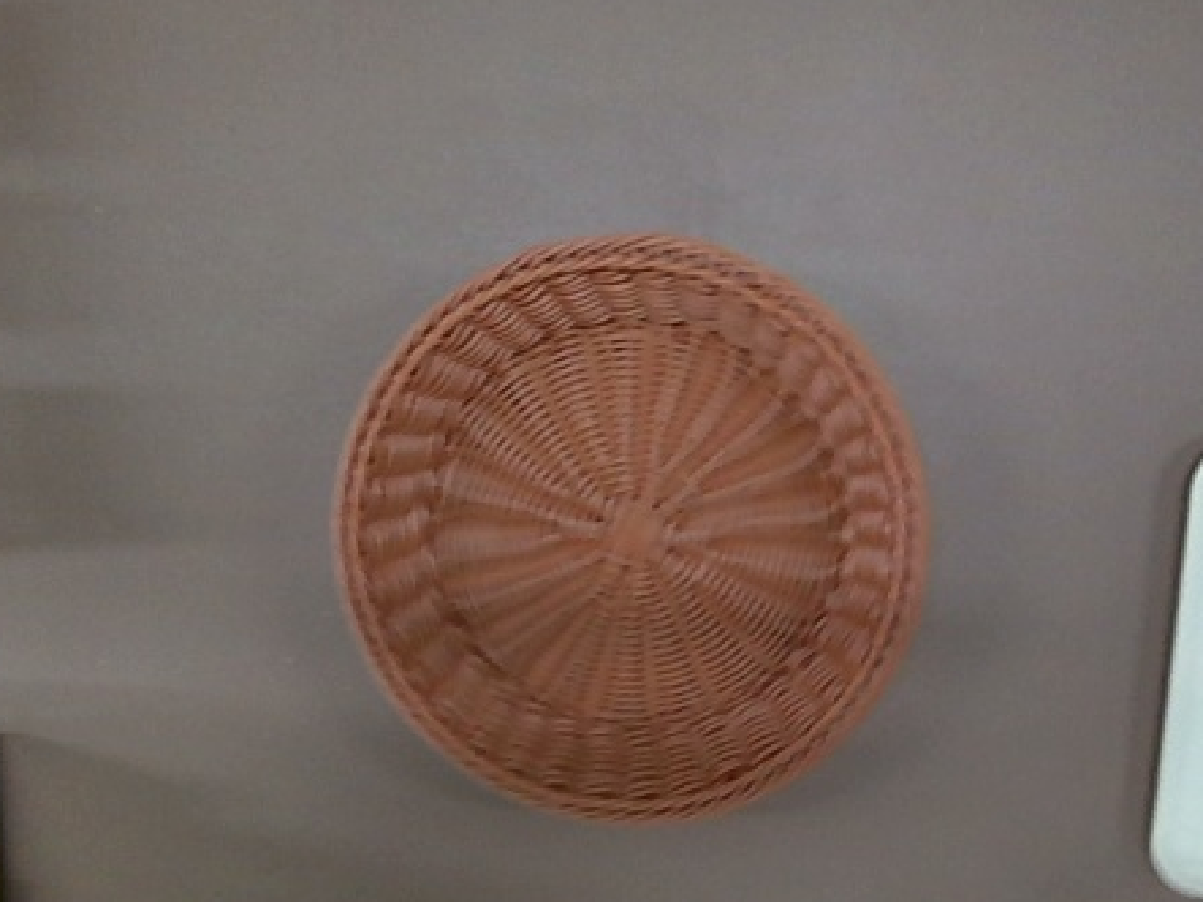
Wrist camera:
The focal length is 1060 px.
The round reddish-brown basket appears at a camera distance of 55.8 centimeters.
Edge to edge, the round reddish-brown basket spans 28.9 centimeters.
